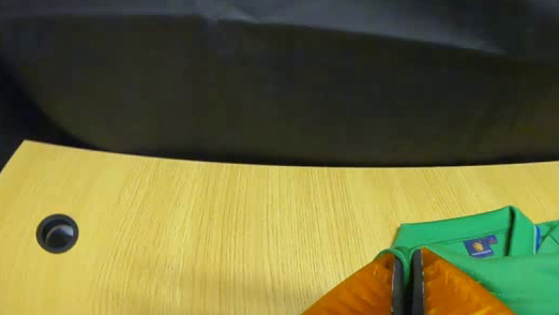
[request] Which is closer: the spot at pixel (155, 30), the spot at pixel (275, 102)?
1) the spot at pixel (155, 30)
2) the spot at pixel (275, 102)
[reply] 1) the spot at pixel (155, 30)
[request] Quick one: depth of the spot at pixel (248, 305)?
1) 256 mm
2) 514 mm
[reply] 1) 256 mm
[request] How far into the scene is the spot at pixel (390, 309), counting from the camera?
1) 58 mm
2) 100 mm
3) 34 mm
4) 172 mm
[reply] 2) 100 mm
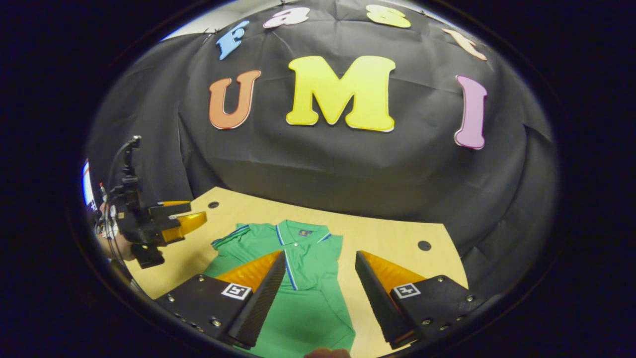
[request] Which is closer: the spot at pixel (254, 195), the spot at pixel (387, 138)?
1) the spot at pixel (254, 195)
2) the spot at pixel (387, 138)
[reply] 2) the spot at pixel (387, 138)
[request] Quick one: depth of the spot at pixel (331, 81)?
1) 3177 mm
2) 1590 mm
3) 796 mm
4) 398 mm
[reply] 4) 398 mm
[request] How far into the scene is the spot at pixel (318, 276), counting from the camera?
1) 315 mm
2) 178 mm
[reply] 1) 315 mm
